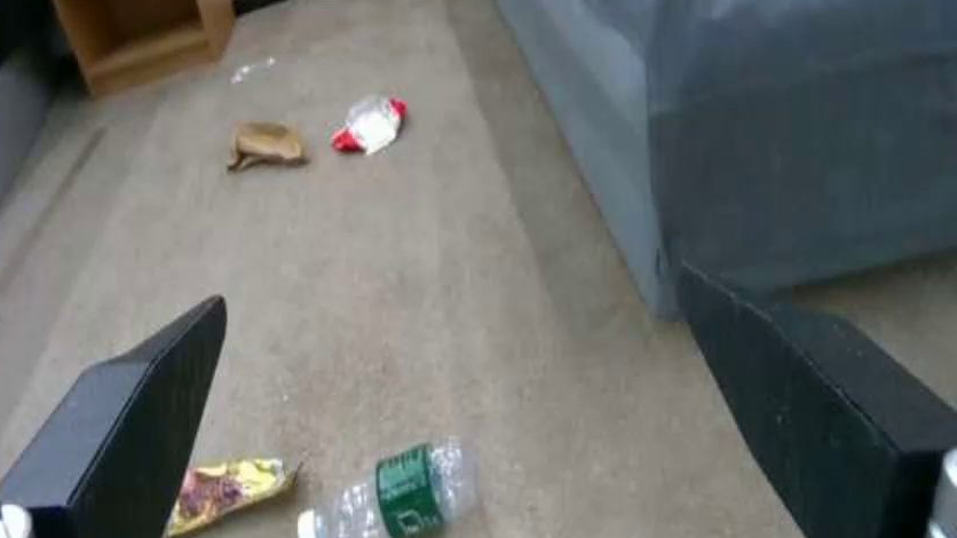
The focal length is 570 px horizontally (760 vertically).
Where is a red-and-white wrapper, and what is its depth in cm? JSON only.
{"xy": [370, 125], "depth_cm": 111.2}
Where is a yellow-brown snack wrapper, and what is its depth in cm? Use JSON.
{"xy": [224, 491], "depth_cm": 63.2}
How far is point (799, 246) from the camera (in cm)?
54.2
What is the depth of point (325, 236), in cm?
94.5
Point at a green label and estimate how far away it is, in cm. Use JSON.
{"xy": [390, 498], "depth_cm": 52.4}
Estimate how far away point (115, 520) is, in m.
0.079
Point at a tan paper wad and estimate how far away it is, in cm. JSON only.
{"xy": [266, 143], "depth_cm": 113.3}
